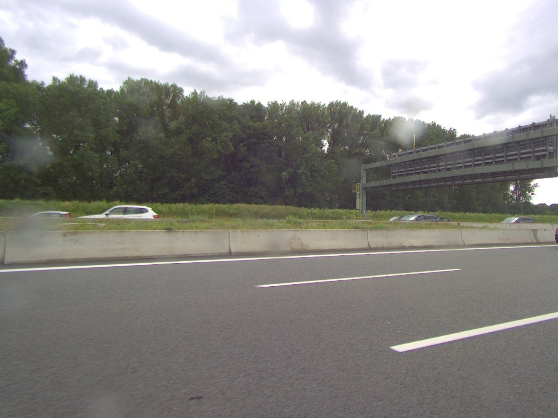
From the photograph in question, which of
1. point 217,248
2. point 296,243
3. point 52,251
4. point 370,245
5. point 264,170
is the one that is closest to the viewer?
point 52,251

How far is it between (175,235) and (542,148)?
38.9m

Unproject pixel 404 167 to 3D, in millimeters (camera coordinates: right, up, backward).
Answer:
(18327, 5891, -49675)

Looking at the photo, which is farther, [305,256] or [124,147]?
[124,147]

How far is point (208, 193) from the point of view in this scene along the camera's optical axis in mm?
72563

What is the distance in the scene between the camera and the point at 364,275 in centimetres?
780

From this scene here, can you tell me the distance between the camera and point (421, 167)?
46.9 meters

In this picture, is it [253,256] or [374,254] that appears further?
[374,254]

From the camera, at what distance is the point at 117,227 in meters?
10.9

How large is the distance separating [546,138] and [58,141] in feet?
237

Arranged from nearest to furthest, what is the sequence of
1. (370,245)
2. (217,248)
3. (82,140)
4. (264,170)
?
(217,248) → (370,245) → (82,140) → (264,170)

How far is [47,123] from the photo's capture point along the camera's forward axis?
65.9 meters

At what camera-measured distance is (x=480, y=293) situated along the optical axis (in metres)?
6.39

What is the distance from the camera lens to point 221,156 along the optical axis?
251 ft

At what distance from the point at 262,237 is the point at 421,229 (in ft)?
26.5

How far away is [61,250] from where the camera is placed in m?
9.48

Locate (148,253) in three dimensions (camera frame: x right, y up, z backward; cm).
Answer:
(-392, -128, -1037)

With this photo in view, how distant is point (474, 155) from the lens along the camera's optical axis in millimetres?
40143

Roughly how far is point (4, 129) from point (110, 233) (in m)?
72.8

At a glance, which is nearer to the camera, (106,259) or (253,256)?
(106,259)

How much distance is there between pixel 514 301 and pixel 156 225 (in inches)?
375

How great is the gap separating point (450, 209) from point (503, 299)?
76.9 metres

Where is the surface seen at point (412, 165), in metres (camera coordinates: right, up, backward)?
(18.91, 5.89, -48.26)
